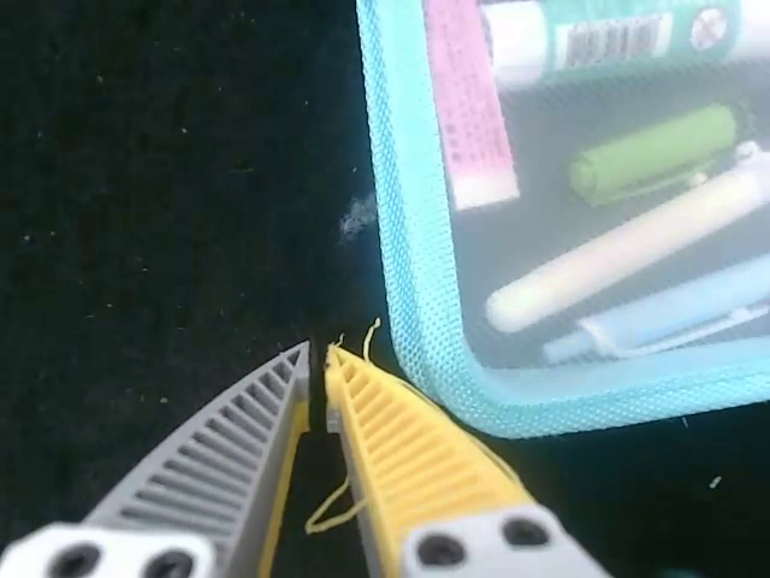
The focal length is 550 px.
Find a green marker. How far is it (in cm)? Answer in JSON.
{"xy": [652, 152], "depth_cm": 14.4}
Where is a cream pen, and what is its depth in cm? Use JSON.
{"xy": [626, 247], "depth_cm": 14.2}
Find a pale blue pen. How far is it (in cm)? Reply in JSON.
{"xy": [674, 316], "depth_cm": 14.1}
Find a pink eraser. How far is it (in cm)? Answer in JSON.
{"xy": [468, 99], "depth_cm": 13.9}
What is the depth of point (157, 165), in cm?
13.9
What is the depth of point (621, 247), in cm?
14.2
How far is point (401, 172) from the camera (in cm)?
12.4
